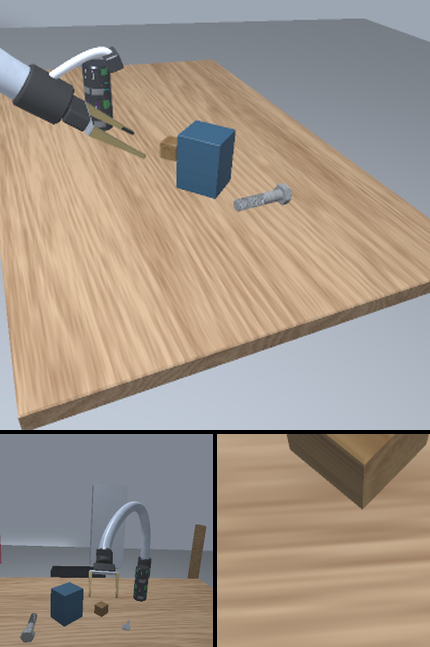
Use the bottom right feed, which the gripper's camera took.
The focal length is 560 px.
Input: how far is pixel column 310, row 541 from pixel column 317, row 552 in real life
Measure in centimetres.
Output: 0.4 cm
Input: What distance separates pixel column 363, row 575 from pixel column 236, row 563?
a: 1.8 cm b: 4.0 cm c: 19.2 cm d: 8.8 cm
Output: b: 4.0 cm
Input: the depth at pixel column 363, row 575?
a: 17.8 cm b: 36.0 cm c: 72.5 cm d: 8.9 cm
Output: a: 17.8 cm
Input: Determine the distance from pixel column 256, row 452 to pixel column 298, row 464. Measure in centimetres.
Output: 1.5 cm
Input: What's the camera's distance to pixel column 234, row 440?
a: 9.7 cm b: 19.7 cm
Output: b: 19.7 cm
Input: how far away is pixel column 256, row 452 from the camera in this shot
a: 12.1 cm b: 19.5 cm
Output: b: 19.5 cm
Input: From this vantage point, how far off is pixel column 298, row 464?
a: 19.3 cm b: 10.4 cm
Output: a: 19.3 cm
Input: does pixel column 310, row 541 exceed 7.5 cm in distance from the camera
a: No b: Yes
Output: b: Yes
